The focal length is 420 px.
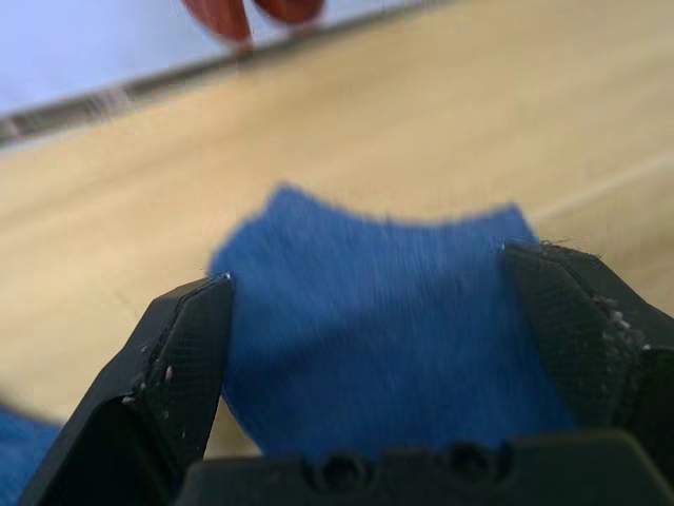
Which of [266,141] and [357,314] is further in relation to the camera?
[266,141]

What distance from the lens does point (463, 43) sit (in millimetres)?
175

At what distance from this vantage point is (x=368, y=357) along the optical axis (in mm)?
100

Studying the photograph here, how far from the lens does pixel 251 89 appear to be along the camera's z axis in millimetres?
162

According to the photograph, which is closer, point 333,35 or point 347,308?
point 347,308

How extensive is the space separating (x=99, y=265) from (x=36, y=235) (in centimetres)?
2.9

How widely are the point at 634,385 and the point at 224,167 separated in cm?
12.5

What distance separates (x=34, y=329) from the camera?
118 mm

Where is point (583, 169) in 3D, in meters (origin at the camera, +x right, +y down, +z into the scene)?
(0.080, -0.028, 0.137)

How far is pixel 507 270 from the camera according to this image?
0.104 meters

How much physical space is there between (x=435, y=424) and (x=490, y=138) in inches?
3.86

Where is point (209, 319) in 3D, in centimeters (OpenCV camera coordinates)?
(-2.9, 1.4, 8.7)

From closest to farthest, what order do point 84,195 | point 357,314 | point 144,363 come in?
point 144,363
point 357,314
point 84,195

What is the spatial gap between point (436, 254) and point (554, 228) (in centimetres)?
3.9

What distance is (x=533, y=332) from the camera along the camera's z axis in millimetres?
90

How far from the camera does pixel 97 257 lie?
12.8 cm

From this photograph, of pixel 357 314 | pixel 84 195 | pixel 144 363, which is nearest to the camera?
pixel 144 363

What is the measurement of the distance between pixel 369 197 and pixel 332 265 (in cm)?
2.7

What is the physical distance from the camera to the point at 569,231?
0.398 feet

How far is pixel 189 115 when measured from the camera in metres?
0.156

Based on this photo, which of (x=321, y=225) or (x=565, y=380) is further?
(x=321, y=225)

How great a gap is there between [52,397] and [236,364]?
0.055 metres

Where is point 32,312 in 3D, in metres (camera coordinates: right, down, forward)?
(-0.095, 0.018, 0.120)
